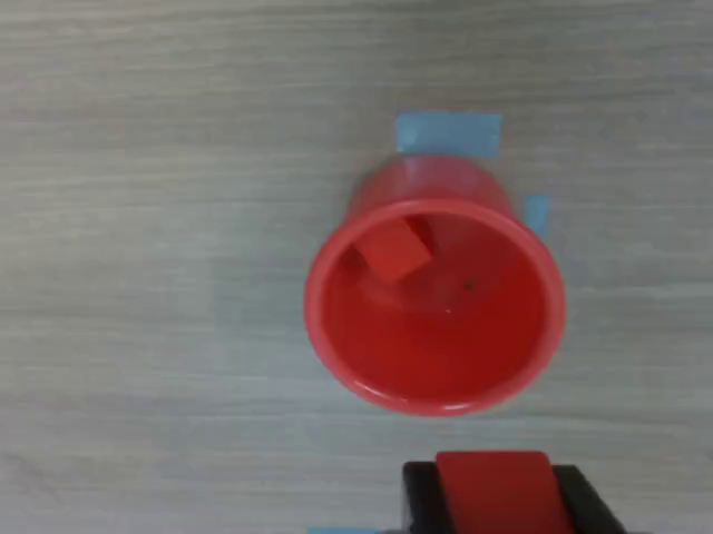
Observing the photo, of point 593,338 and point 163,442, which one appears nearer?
point 593,338

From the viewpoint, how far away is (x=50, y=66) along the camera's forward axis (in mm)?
294

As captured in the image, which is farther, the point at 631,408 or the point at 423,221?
the point at 631,408

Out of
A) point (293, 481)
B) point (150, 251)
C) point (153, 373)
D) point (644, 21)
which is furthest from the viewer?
point (293, 481)

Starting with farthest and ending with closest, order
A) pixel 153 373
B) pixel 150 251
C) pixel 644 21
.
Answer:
pixel 153 373 → pixel 150 251 → pixel 644 21

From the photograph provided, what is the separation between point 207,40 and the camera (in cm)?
28.3

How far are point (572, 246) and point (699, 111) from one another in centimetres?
7.5

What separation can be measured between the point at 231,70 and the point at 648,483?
1.002 ft

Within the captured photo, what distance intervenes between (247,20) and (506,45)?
0.104m

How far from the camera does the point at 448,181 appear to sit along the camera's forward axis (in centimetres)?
25.9

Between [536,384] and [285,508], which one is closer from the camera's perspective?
[536,384]

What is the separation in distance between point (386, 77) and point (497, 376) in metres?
0.130

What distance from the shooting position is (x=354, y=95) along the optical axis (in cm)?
28.8

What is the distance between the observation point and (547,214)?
1.005ft

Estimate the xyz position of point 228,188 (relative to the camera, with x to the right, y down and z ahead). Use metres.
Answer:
(-0.058, -0.037, 0.313)

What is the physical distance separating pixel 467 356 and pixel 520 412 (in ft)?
0.292

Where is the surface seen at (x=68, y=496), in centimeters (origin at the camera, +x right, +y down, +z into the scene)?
(-17.5, 13.9, 41.9)

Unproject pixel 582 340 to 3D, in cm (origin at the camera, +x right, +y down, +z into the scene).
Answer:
(11.1, 3.5, 33.6)

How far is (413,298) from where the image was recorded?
324mm

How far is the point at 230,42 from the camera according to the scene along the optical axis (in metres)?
0.282

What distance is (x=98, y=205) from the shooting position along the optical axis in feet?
1.059

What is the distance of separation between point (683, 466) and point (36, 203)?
357mm

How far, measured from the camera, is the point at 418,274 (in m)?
0.319
